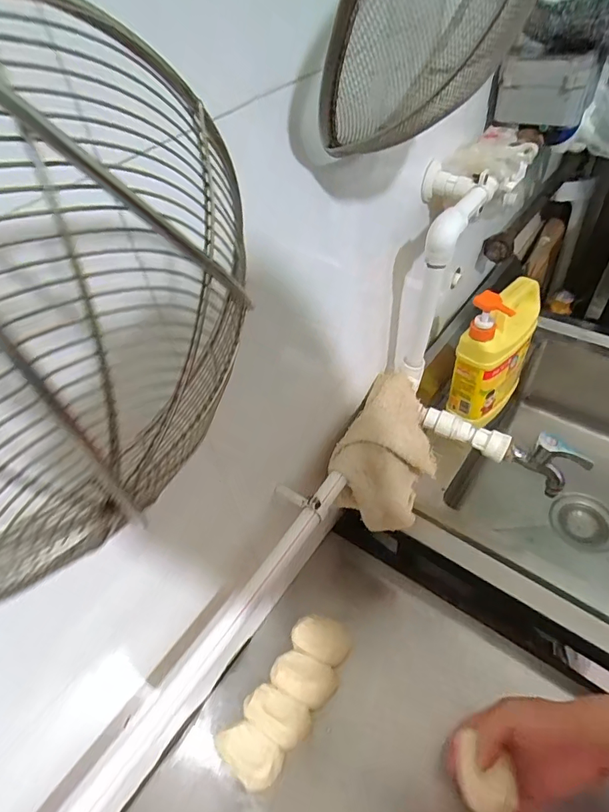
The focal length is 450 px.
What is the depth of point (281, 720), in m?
0.513
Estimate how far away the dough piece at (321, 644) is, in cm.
58.2
